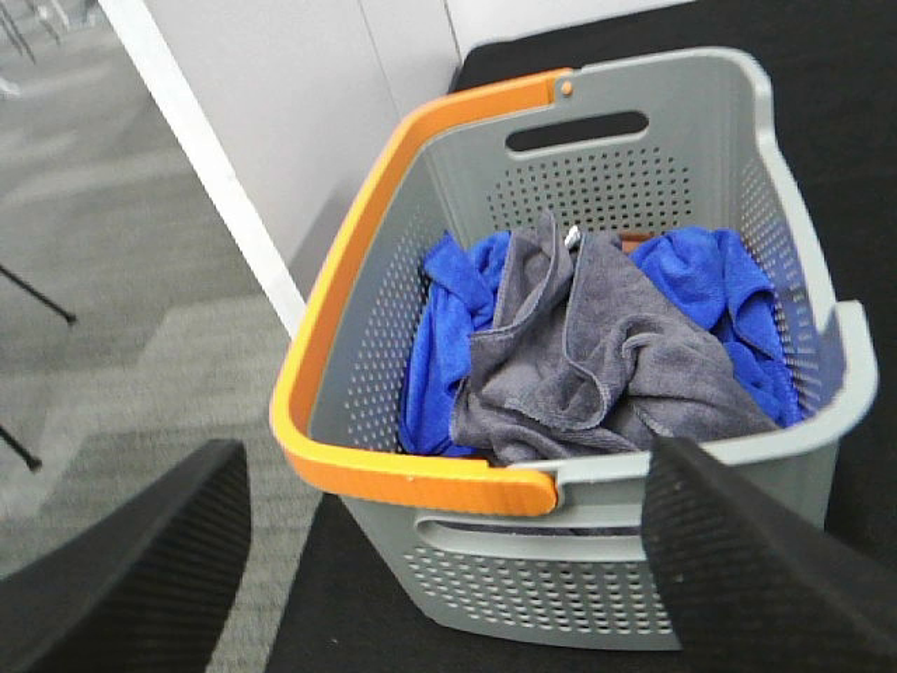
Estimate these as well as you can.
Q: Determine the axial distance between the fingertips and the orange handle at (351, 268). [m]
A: 0.316 m.
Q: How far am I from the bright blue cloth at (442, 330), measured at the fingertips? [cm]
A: 38.1 cm.
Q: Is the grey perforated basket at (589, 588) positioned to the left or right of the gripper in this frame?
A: Right.
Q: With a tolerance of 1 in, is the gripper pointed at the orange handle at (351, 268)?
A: No.
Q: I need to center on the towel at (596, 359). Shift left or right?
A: Right.
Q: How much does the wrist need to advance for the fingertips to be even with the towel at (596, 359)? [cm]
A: 25.9 cm.
